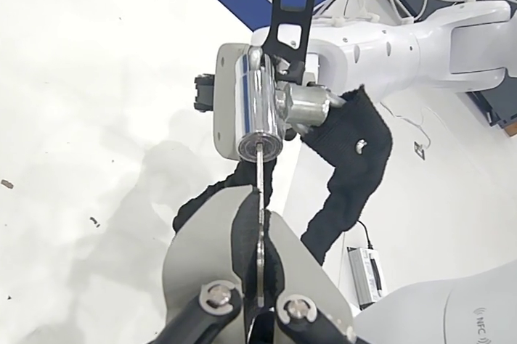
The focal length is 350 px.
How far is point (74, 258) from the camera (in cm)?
32.0
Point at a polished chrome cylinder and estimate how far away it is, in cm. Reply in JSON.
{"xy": [259, 125], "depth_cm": 13.4}
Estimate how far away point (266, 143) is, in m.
0.138
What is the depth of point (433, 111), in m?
3.144
